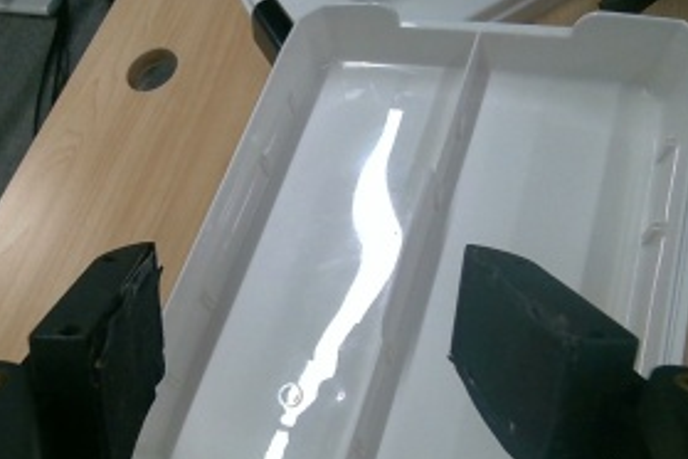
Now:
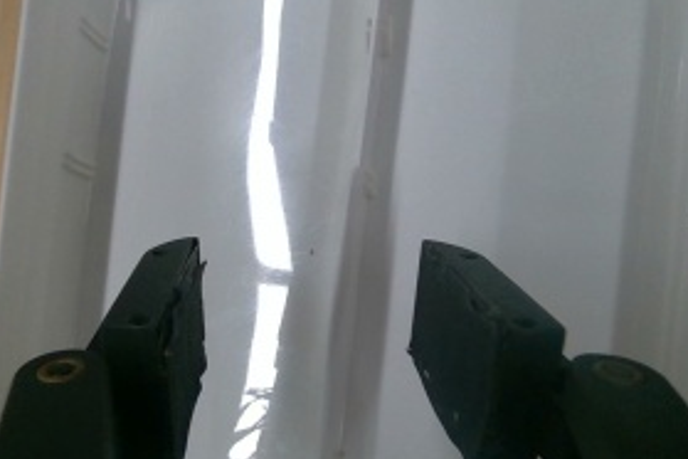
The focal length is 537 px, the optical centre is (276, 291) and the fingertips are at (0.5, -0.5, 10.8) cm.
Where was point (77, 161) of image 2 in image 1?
[266, 161]
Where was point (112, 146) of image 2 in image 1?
[286, 161]
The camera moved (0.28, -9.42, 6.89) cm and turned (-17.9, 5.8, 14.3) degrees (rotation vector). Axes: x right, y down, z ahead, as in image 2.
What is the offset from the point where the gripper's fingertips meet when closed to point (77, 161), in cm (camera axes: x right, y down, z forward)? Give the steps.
Match in image 1: (266, 161)
Lens distortion: small
Without the rotation = (266, 161) rotated by (17.9, -5.8, -14.3) degrees = (146, -24)
Disparity in y = -24 - 161 = -185 px
Pixels from centre = -24 - 291 = -315 px
Depth = (focal length · move down - pixels from centre · move ahead) / disparity = (537 · (-9.42) - (-315) · 6.89) / (-185) = (-5058.54 - (-2170.35)) / (-185) = -2888.19 / (-185) = 15.6 cm
Right of the camera = (x - centre x) · depth / focal length = (77 - 276) · 15.6 / 537 = -5.8 cm
Down from the camera = (y - centre y) · depth / focal length = (161 - 291) · 15.6 / 537 = -3.8 cm
Offset = (right, down, depth) - fingertips = (-5.8, -3.8, 15.6) - (0.5, -0.5, 10.8) = (-6.3, -3.3, 4.8) cm
Between the fingers? no
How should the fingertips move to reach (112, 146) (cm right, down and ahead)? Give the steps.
Match in image 1: (286, 161)
Lens distortion: small
Without the rotation = (286, 161) rotated by (17.9, -5.8, -14.3) degrees = (169, -29)
Disparity in y = -29 - 146 = -175 px
Pixels from centre = -29 - 291 = -320 px
Depth = (focal length · move down - pixels from centre · move ahead) / disparity = (537 · (-9.42) - (-320) · 6.89) / (-175) = (-5058.54 - (-2204.8)) / (-175) = -2853.74 / (-175) = 16.3 cm
Right of the camera = (x - centre x) · depth / focal length = (112 - 276) · 16.3 / 537 = -5.0 cm
Down from the camera = (y - centre y) · depth / focal length = (146 - 291) · 16.3 / 537 = -4.4 cm
Offset = (right, down, depth) - fingertips = (-5.0, -4.4, 16.3) - (0.5, -0.5, 10.8) = (-5.5, -3.9, 5.5) cm
Between the fingers? no
